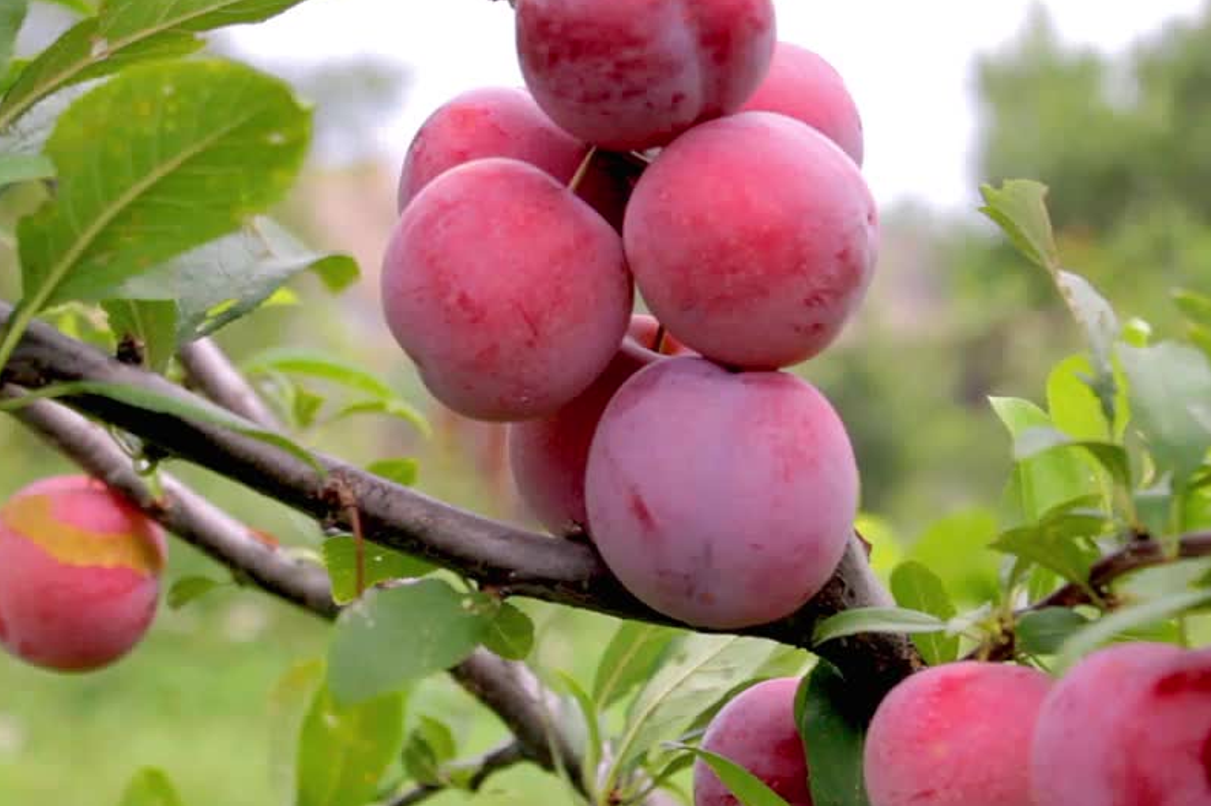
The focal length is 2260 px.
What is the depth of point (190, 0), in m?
0.401
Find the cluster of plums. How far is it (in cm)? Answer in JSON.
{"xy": [664, 226], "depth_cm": 37.4}
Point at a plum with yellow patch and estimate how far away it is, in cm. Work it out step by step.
Location: (69, 573)
Opposite edges: (40, 665), (97, 481)
Apparent size = √((97 − 40)² + (665 − 481)²) = 193 px
Physical size ≈ 4.8 cm
Distance = focal length × physical size ÷ apparent size = 2260 × 4.8 ÷ 193 = 56.2 cm
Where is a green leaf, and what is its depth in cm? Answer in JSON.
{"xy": [167, 13], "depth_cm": 40.4}
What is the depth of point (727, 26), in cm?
38.0
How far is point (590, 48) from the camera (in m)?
0.375
